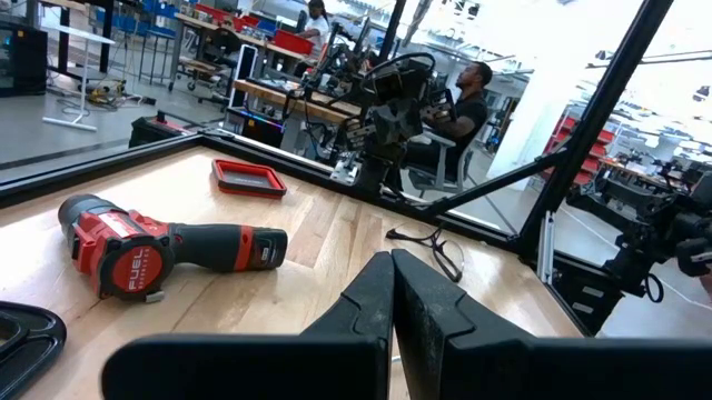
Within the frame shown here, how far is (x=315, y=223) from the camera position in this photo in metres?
0.586

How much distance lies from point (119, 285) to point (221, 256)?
100 mm

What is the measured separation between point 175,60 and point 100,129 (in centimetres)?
235.5

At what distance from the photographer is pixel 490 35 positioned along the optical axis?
496.2 centimetres

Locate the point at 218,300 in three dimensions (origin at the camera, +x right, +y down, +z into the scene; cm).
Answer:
(-13.6, 9.5, 34.9)

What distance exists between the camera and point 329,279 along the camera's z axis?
1.466ft

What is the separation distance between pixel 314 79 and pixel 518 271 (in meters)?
2.188

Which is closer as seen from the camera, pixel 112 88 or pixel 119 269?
pixel 119 269

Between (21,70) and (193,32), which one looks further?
(193,32)

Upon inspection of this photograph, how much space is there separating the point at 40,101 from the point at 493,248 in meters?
4.118

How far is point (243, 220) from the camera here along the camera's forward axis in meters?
0.516

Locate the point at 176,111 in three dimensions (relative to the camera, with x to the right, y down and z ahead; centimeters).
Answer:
(-208.8, -105.0, 411.3)

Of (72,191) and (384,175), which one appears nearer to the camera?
(72,191)

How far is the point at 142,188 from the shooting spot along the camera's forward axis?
507 mm

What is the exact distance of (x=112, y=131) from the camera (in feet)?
10.242

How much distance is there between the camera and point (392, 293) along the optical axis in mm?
78

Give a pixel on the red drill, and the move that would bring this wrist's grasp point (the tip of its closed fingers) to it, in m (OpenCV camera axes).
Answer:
(146, 255), offset (-0.185, 0.024, 0.186)

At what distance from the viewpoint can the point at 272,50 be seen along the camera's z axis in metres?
4.553
